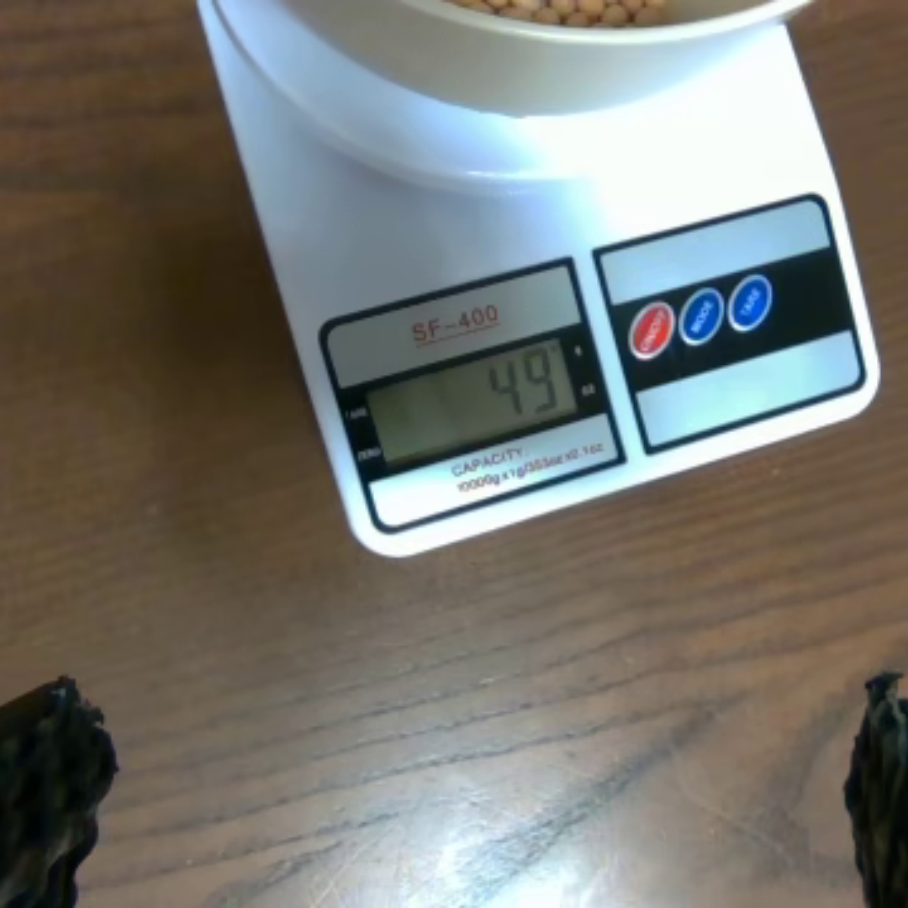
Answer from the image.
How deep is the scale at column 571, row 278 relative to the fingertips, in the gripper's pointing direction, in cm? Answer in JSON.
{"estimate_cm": 13.8}

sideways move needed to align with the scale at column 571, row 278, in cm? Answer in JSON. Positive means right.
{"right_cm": 2.3}

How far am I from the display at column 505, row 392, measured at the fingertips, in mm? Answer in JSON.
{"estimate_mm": 124}

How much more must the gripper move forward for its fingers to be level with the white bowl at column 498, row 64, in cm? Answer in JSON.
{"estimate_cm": 8.5}

